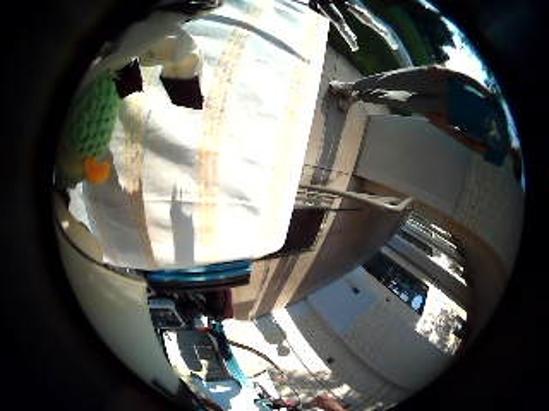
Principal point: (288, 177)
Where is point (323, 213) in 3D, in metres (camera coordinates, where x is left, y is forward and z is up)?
(-0.200, 0.666, -0.131)

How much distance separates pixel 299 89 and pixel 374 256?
576.4 cm

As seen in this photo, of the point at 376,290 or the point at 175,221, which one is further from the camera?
the point at 376,290

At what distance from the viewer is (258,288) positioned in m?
1.333

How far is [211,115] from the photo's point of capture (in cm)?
7.7

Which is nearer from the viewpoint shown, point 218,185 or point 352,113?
point 218,185

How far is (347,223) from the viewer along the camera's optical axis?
5.781 feet

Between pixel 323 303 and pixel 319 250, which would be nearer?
pixel 319 250

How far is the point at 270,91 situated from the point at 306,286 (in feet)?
8.856

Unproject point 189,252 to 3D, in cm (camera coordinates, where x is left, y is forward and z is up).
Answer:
(9.5, 10.0, -6.3)

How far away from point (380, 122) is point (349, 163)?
1.995 ft

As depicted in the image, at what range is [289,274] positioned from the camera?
1520mm

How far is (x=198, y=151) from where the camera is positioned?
8.1 centimetres

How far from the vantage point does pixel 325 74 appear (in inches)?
32.29

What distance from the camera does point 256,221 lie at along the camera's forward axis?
0.126m

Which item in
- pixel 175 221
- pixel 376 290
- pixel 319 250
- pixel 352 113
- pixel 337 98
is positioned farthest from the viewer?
pixel 376 290

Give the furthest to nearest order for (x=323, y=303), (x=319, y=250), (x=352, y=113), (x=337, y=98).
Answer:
(x=323, y=303) → (x=319, y=250) → (x=352, y=113) → (x=337, y=98)

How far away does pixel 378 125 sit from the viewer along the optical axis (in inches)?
45.06

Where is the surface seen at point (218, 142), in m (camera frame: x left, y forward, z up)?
(0.050, 0.086, 0.034)

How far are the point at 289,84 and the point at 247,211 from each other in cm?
12.2

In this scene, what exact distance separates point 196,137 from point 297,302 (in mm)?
3297

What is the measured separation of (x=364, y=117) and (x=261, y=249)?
1.662 meters

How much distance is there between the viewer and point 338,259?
2.176m
